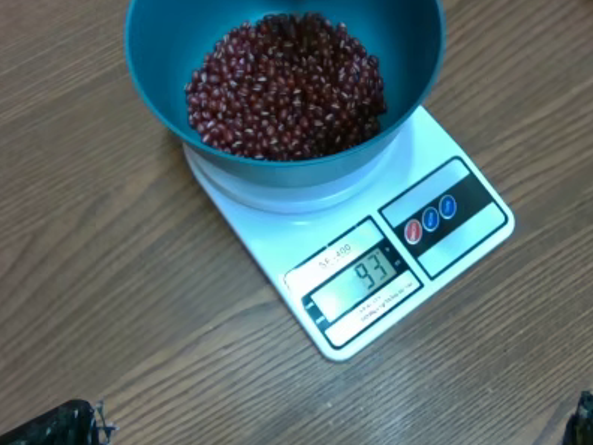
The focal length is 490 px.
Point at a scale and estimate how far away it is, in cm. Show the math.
Pixel: (360, 241)
Opposite edges: (257, 261), (441, 127)
Apparent span = sqrt((441 - 257)^2 + (261 - 127)^2) = 228 px
True span: about 15.1 cm
Distance = focal length * true span / apparent span = 490 * 15.1 / 228 = 32.5 cm
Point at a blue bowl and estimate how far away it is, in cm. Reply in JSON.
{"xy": [183, 17], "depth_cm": 28.9}
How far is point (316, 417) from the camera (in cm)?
28.9
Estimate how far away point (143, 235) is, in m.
0.323
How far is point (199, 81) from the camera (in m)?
0.299
